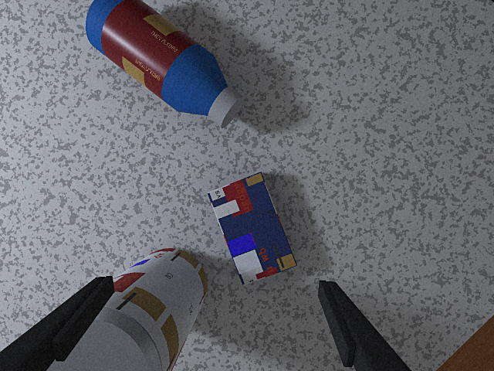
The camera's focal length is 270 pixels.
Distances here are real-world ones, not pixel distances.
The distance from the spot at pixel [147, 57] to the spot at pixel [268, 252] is 17.3 cm.
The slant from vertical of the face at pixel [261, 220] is 90 deg.
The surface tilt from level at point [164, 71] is 22 deg.
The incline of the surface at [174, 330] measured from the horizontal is 90 deg.
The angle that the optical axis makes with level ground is 87 deg.
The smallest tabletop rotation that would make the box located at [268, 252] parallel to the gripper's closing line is 68 deg.
